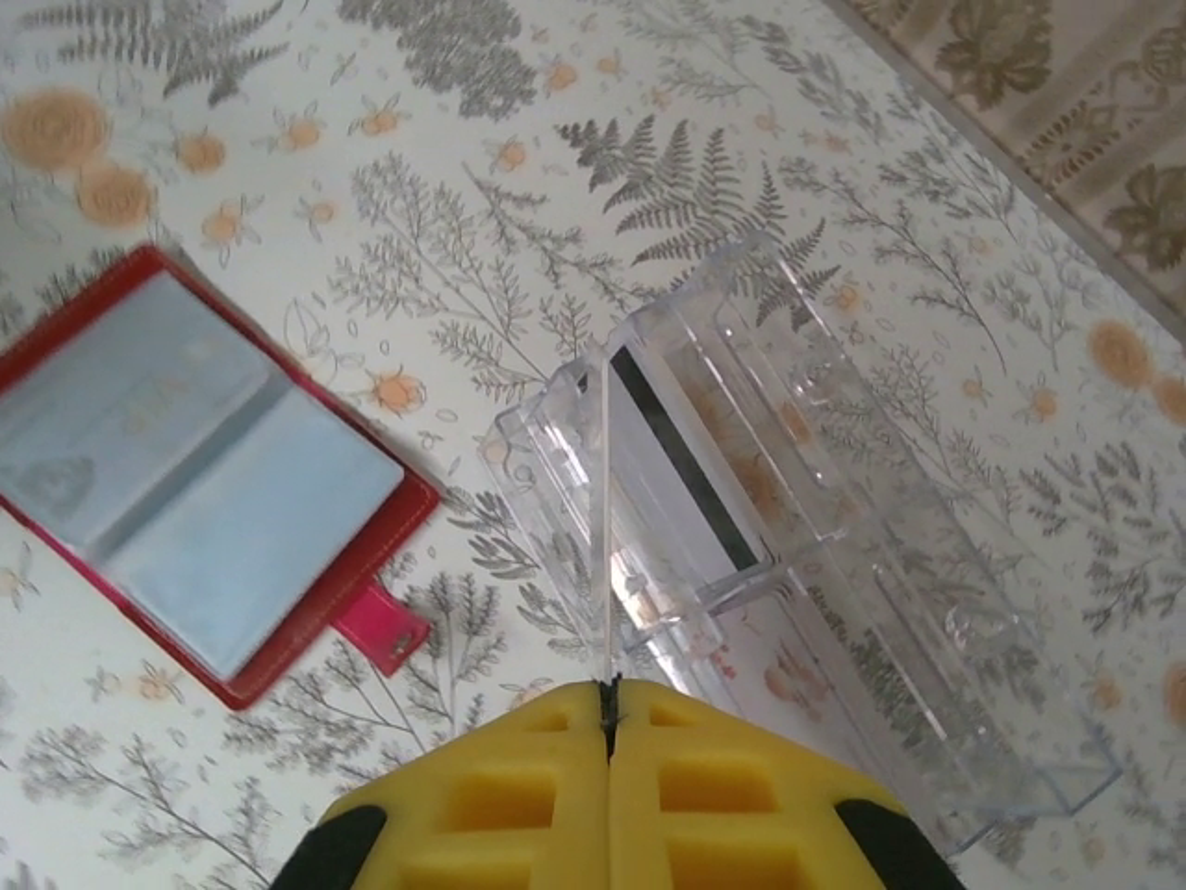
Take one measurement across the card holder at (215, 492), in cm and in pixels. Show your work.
Actual size: about 18.6 cm
Edges: (31, 330), (402, 658)
Size in the image = sqrt((402 - 31)^2 + (658 - 330)^2) = 495 px
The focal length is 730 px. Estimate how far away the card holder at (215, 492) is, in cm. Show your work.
Depth = focal length * actual size / size in the image = 730 * 18.6 / 495 = 27.4 cm
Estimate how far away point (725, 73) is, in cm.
39.4
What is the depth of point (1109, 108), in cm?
39.5
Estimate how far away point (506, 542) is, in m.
0.29
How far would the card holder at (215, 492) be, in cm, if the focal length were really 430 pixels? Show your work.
Depth = focal length * actual size / size in the image = 430 * 18.6 / 495 = 16.2 cm
